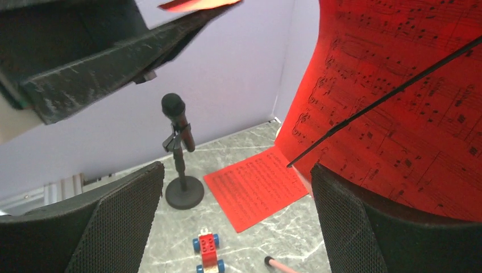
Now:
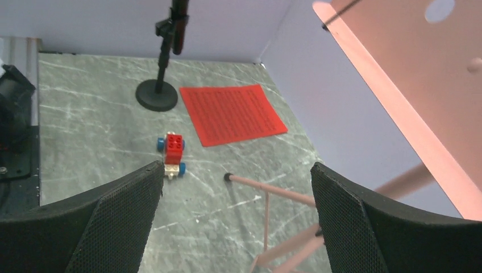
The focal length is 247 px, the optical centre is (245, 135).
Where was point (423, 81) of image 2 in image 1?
hidden
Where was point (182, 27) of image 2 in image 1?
[187, 134]
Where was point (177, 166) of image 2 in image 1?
[216, 267]
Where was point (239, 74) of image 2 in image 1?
[256, 140]
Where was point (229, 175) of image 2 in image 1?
[269, 259]
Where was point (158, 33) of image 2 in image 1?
[167, 150]
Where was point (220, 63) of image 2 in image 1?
[236, 135]
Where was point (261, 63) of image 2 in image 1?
[276, 118]
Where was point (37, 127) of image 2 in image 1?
hidden
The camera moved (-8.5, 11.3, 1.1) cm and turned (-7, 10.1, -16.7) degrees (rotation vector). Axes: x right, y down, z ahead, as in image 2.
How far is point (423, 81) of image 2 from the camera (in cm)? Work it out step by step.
Same point in image 1: hidden, so can't triangulate
Depth ≈ 19.7 cm
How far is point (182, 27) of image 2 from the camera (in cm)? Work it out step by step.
Same point in image 1: (187, 134)
Lens distortion: small
With the camera's turn undone = (187, 134) rotated by (7, -10.1, 16.7) degrees = (146, 79)
Shift in y = 79 − 27 = 52 px
Pixels from centre = 79 − 135 = -56 px
Depth = (focal length × move down − pixels from centre × move ahead) / shift = (247 × 11.3 − (-56) × 1.1) / 52 = (2791.1 − (-61.6)) / 52 = 2852.7 / 52 = 54.9 cm
